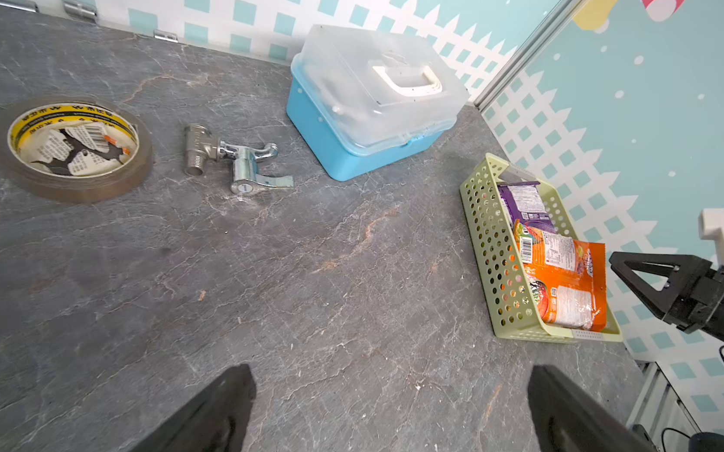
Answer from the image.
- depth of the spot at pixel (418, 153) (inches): 21.6
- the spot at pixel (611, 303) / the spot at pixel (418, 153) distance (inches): 22.6
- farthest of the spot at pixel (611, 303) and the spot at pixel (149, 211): spot at pixel (611, 303)
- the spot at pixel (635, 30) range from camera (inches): 21.8
